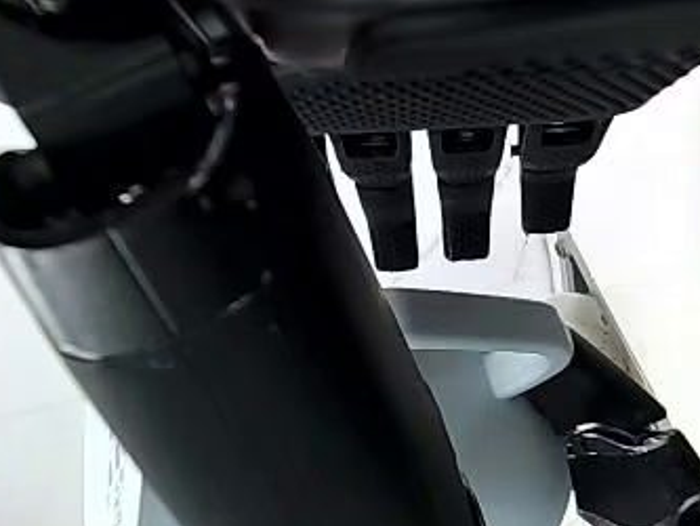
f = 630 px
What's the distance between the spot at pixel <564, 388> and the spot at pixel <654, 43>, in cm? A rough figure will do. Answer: 12 centimeters
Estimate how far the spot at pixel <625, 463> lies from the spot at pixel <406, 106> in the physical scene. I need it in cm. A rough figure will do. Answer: 11 centimeters
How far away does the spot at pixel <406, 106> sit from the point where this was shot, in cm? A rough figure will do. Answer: 8 centimeters
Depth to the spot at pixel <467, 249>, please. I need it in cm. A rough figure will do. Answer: 19 centimeters
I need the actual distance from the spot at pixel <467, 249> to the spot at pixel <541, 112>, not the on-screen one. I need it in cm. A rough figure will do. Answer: 10 centimeters
